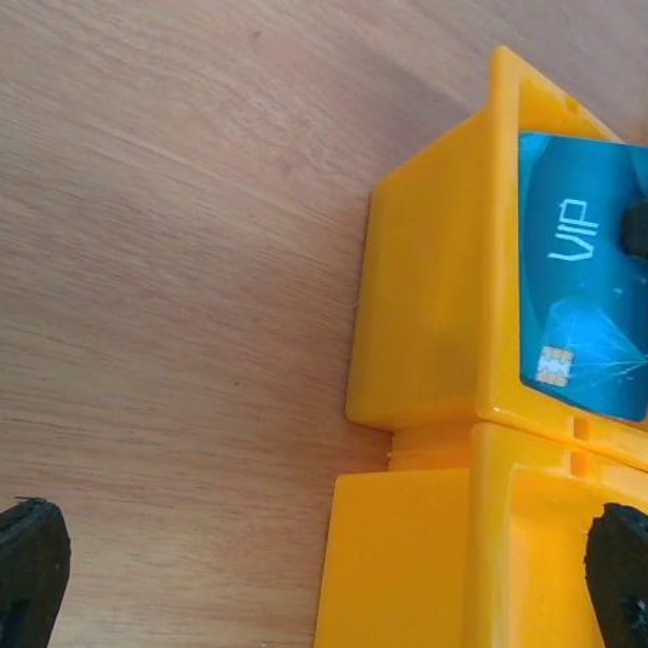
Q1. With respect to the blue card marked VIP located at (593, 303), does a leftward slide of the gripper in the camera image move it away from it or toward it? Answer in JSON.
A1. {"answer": "away from it"}

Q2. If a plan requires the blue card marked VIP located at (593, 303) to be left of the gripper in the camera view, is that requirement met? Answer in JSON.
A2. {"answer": "no"}

